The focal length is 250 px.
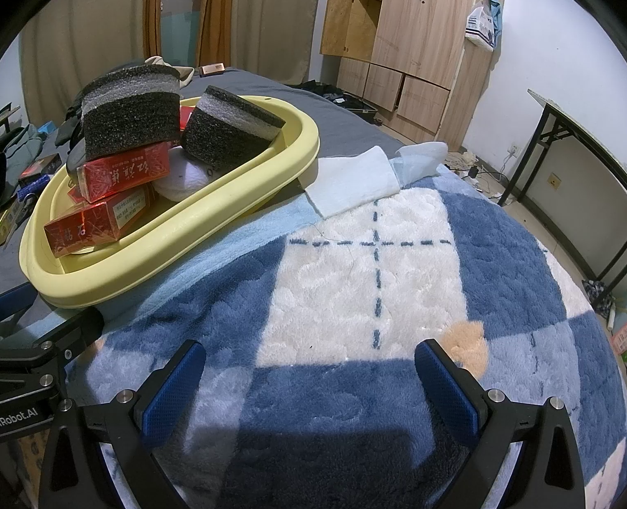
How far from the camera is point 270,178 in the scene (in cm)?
16.4

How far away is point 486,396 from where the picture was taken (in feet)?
0.183

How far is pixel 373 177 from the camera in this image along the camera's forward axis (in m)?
0.178

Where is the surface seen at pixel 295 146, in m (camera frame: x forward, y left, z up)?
(0.187, 0.014, 0.084)

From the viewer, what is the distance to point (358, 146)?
244 mm

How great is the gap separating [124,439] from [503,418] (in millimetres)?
101

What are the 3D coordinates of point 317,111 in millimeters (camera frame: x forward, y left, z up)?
(312, -6, 197)

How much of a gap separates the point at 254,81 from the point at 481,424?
585mm

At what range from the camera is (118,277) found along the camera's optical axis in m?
0.103

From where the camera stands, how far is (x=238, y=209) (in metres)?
0.151

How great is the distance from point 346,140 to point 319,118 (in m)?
0.071

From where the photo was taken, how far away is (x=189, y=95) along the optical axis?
0.369 meters

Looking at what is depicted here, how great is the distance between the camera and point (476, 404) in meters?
0.054

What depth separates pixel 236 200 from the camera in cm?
14.9

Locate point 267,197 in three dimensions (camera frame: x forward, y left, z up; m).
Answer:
(0.168, 0.031, 0.039)
